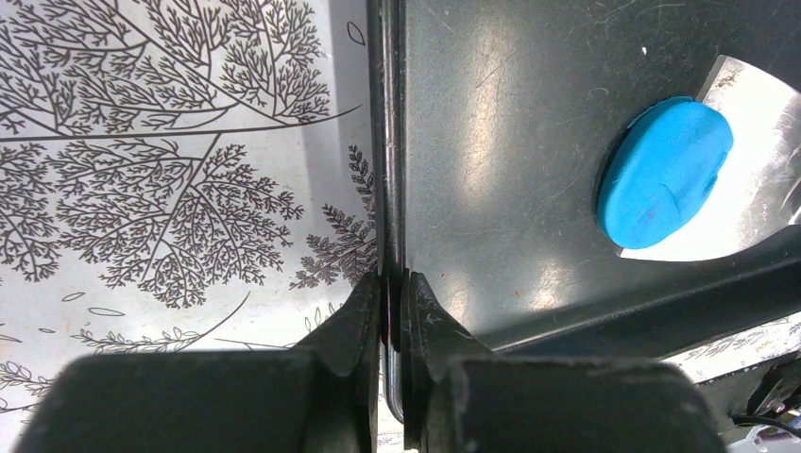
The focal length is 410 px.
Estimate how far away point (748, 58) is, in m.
0.160
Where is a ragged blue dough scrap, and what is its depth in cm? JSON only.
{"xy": [660, 178], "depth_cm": 16.8}
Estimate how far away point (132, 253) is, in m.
0.118
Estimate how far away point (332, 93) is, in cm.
11.6
